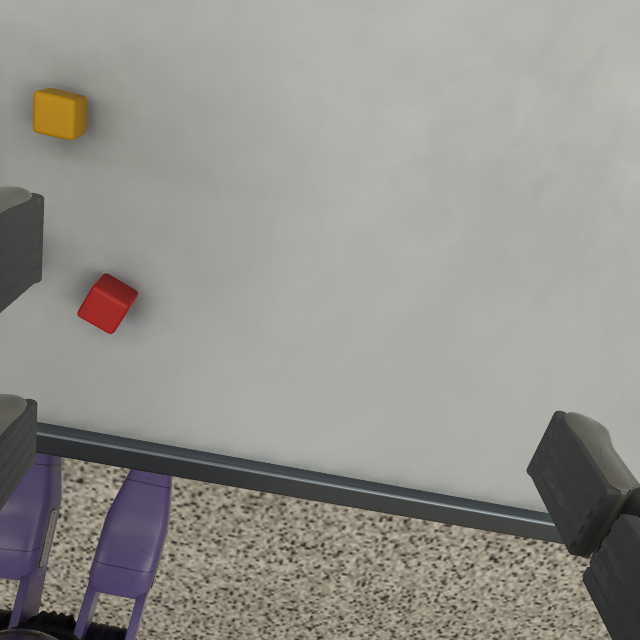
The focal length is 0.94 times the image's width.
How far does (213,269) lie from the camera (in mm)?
551

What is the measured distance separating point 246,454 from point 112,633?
0.566m

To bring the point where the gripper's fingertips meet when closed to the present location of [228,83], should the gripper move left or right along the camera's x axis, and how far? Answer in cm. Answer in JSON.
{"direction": "left", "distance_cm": 6.8}

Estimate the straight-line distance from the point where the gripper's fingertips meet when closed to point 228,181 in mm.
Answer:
396

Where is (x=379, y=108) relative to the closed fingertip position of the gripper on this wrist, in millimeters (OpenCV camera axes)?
(53, -190, 339)

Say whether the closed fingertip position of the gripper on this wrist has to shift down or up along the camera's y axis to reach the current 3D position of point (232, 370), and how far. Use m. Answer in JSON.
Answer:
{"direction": "down", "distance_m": 0.032}

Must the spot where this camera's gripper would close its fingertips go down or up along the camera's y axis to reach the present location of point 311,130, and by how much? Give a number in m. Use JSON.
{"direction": "up", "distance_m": 0.175}

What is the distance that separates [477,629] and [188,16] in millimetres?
2097

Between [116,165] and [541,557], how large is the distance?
183.0 centimetres

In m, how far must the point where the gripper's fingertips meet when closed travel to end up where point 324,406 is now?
0.469

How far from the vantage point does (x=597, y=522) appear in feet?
0.435

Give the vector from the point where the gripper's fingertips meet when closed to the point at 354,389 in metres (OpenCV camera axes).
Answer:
(0.039, 0.052, 0.455)

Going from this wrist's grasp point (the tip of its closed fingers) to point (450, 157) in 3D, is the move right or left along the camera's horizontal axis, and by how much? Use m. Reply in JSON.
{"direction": "right", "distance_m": 0.115}

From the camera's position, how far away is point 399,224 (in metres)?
0.534

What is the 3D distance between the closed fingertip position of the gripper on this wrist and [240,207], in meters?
0.397

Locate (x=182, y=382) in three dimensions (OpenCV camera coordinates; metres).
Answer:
(-0.137, 0.062, 0.603)

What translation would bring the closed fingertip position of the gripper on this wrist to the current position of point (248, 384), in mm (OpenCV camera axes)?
(-67, 46, 451)

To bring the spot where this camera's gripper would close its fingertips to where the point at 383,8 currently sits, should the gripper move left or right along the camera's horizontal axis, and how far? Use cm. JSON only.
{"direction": "right", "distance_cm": 5.3}

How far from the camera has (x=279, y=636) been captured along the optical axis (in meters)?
2.023

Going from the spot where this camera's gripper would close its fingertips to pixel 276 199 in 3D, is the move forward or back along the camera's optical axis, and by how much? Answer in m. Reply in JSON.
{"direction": "forward", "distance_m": 0.371}
